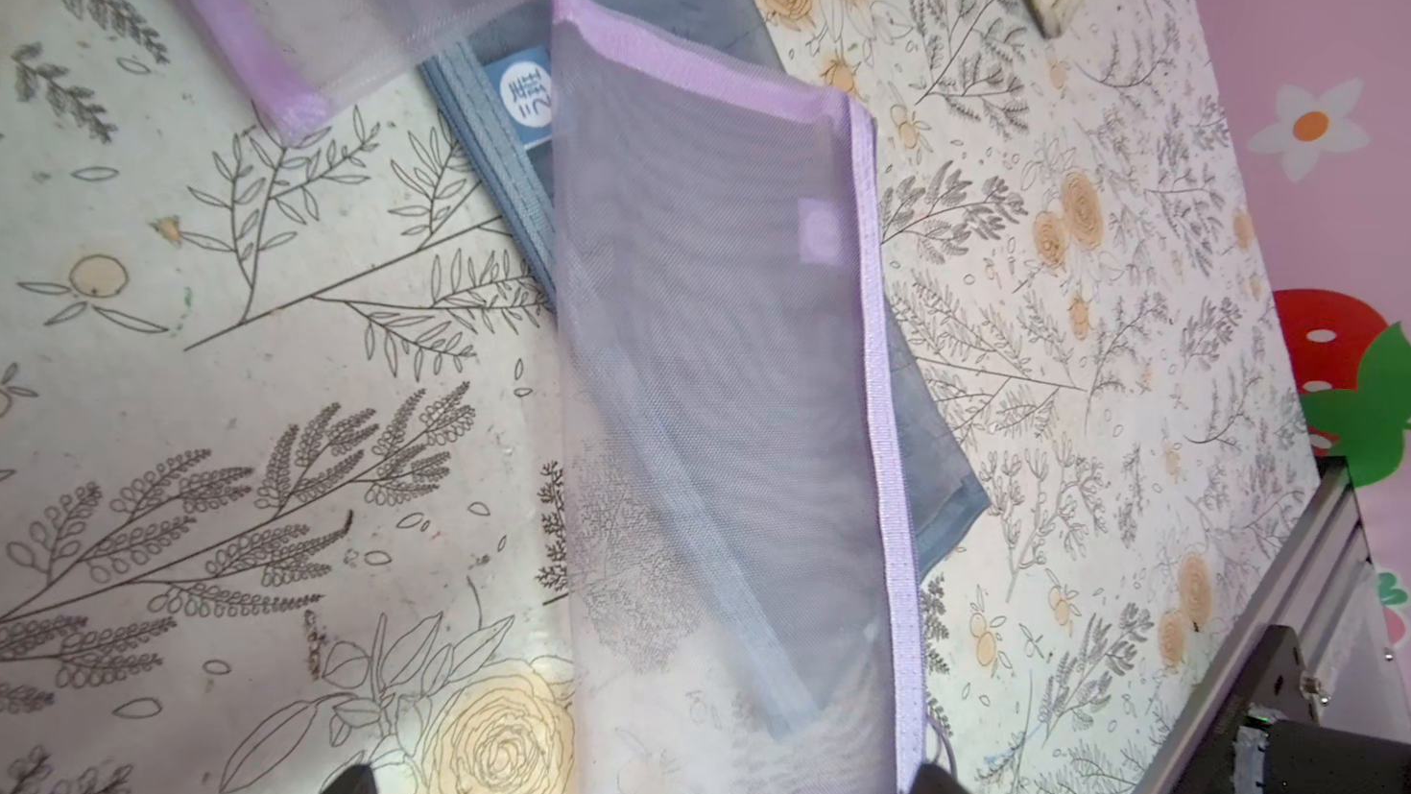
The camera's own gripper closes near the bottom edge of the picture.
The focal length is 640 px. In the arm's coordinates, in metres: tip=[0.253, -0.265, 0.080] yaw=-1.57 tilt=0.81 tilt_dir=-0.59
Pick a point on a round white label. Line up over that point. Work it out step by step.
Round white label: pixel (524, 79)
Going straight down, the gripper lands at: (506, 697)
Offset right in the picture ≈ -0.004 m
Offset up in the picture ≈ 0.147 m
Picture right, in the arm's axes = (cos(yaw), sin(yaw)) = (cos(-1.57), sin(-1.57)) = (0.001, -1.000)
Picture up, in the arm's axes = (-sin(yaw), cos(yaw)) = (1.000, 0.001)
Move = offset right × picture right + offset up × picture up = -0.004 × (0.001, -1.000) + 0.147 × (1.000, 0.001) = (0.147, 0.004) m
Target = tip + move = (0.253, -0.265) + (0.147, 0.004) = (0.400, -0.261) m
Length of the move = √(0.147² + 0.004²) = 0.147 m
Lined up before the move (within 0.02 m)? 0.147 ≥ 0.02, so no
